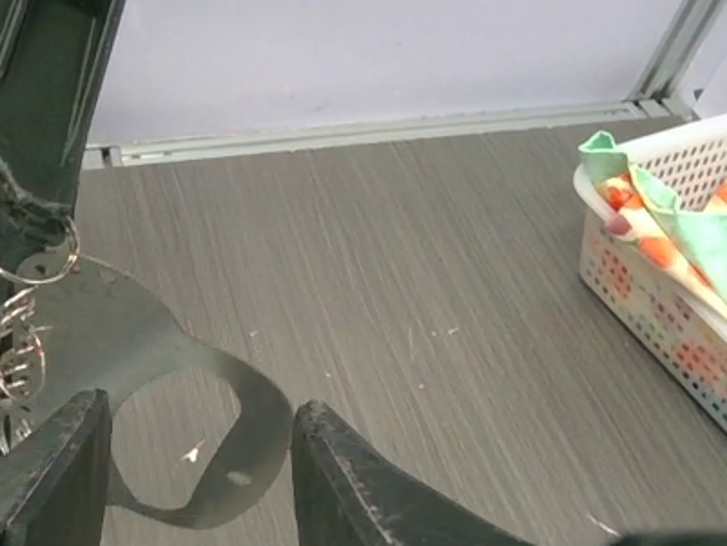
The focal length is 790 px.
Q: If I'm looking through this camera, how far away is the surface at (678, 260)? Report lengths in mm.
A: About 586 mm from the camera.
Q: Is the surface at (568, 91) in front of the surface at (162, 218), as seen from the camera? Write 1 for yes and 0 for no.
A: 0
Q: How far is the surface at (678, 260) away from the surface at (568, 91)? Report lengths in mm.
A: 448 mm
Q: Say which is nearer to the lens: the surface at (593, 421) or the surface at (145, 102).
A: Should be the surface at (593, 421).
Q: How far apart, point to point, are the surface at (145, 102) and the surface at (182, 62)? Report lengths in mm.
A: It comes to 58 mm.
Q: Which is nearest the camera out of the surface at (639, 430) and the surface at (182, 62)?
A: Should be the surface at (639, 430).
